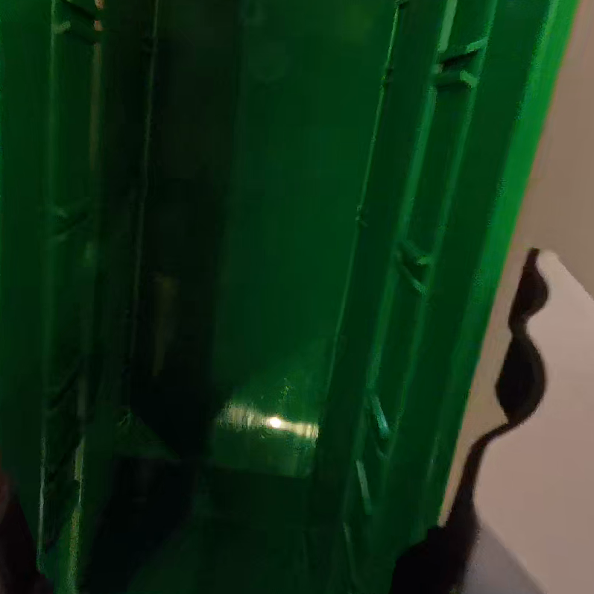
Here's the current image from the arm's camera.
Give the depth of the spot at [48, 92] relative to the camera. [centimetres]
12.6 centimetres.

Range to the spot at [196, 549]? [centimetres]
21.4 centimetres.

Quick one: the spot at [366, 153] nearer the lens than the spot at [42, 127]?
No.

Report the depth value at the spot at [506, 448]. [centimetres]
8.2 centimetres.

